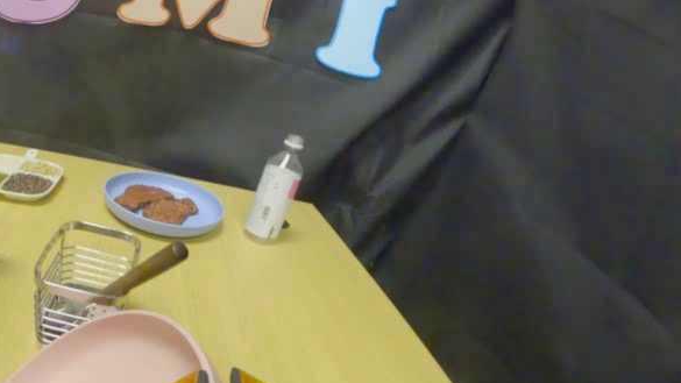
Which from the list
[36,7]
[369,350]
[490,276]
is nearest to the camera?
[369,350]

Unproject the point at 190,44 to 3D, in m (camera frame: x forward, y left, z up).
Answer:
(0.743, 0.305, 0.383)

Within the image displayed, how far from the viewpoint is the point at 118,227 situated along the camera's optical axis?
1.600 ft

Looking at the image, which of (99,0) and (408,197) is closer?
(99,0)

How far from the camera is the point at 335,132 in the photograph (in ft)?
3.071

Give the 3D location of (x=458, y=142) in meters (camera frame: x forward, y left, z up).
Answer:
(1.085, -0.353, 0.166)

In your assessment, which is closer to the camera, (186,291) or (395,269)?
(186,291)

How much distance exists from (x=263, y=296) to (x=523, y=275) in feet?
2.209

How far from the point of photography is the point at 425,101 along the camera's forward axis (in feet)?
3.334

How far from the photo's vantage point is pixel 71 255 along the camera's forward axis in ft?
1.177

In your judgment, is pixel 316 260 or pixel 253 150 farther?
pixel 253 150

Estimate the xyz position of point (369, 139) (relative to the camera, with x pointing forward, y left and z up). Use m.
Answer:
(1.011, -0.082, 0.158)

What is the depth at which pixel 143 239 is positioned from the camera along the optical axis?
0.492 m

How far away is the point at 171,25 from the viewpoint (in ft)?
2.327

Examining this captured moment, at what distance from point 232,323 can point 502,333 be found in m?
0.726

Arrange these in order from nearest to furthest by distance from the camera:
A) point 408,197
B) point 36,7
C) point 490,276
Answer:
point 36,7
point 490,276
point 408,197

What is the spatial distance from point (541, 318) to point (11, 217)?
42.39 inches

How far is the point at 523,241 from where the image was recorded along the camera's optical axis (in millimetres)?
875

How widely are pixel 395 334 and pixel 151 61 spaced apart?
0.776 meters

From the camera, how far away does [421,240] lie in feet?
3.615

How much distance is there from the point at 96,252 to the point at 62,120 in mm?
501

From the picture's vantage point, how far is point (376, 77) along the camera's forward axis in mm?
940

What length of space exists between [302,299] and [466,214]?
2.141ft
